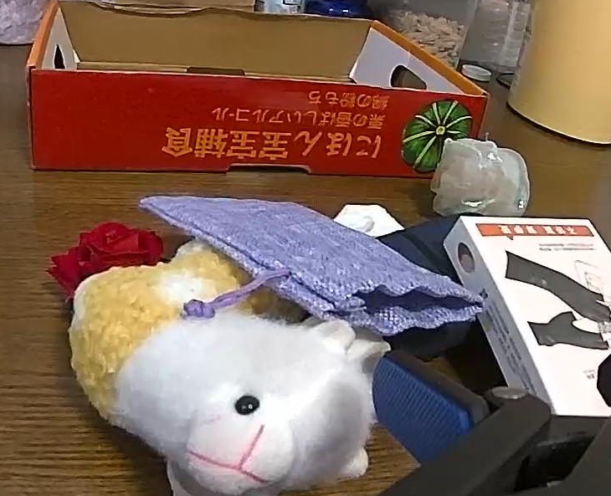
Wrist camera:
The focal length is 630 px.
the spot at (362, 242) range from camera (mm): 271
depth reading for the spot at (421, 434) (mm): 121
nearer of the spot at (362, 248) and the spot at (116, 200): spot at (362, 248)
